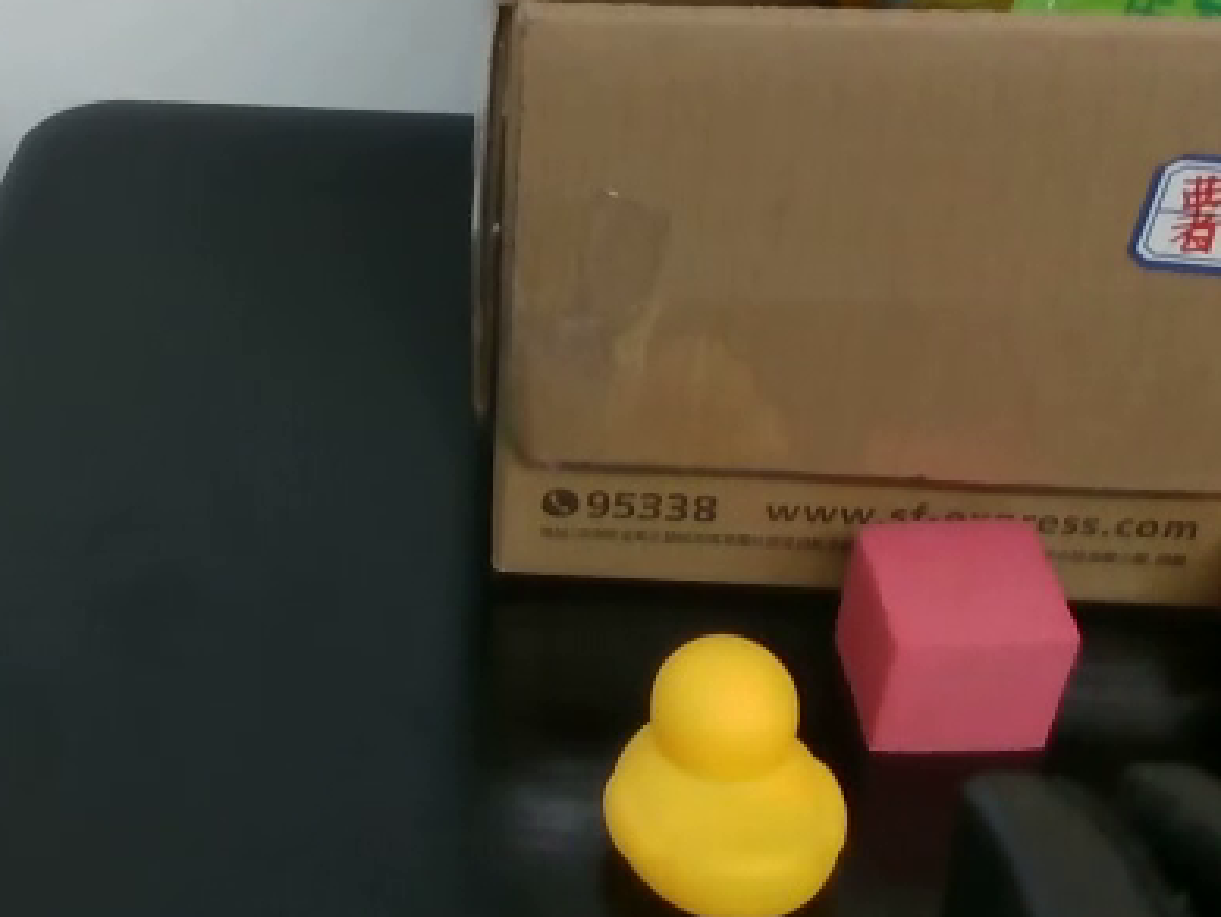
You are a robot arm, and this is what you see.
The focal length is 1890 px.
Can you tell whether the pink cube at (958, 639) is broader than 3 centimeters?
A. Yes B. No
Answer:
A
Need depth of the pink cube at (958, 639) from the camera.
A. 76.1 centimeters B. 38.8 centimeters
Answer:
B
